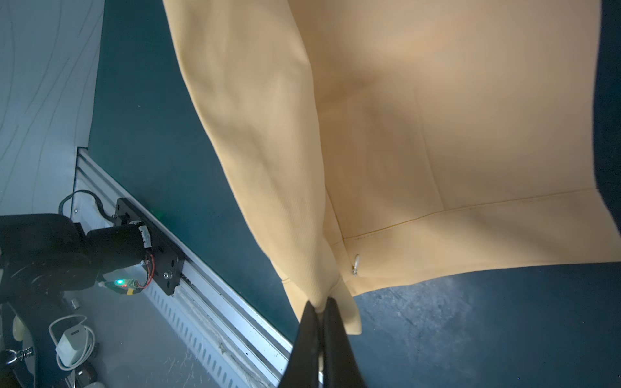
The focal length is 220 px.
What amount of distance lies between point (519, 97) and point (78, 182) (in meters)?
0.773

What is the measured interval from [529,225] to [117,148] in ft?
1.948

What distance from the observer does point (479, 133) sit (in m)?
0.145

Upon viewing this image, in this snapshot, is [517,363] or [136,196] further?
[136,196]

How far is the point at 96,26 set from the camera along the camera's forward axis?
0.429 meters

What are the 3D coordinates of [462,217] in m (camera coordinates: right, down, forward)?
(0.105, 0.020, 0.160)

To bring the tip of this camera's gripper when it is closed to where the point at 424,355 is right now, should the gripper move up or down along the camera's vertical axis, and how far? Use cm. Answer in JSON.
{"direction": "down", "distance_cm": 7.9}

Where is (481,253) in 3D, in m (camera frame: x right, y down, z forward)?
(0.118, 0.044, 0.158)

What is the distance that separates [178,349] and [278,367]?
19.9 cm

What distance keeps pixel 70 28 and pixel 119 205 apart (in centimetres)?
32.6

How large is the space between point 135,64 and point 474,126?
1.649ft

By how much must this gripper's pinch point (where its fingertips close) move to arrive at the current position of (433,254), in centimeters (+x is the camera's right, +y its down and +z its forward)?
(9.2, -0.2, 7.8)

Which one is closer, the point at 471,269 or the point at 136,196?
the point at 471,269

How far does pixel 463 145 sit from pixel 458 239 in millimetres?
65

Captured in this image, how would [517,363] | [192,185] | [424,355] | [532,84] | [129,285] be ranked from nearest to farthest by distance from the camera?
[532,84], [517,363], [424,355], [192,185], [129,285]

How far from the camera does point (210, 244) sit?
299 mm

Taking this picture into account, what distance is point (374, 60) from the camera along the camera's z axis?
154mm

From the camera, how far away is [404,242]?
17.9cm

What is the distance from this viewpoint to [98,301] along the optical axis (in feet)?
1.537

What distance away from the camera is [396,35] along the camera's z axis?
14.7 centimetres

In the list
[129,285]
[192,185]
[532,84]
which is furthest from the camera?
[129,285]

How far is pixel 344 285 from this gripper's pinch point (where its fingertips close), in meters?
0.017

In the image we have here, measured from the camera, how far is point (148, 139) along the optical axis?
1.187 ft

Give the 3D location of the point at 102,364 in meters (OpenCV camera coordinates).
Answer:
(-0.463, 0.352, 0.466)

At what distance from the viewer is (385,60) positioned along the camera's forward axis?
0.502 feet

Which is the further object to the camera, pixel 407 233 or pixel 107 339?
pixel 107 339

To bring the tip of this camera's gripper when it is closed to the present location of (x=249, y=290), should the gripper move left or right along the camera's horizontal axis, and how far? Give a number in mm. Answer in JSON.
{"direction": "left", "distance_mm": 84}
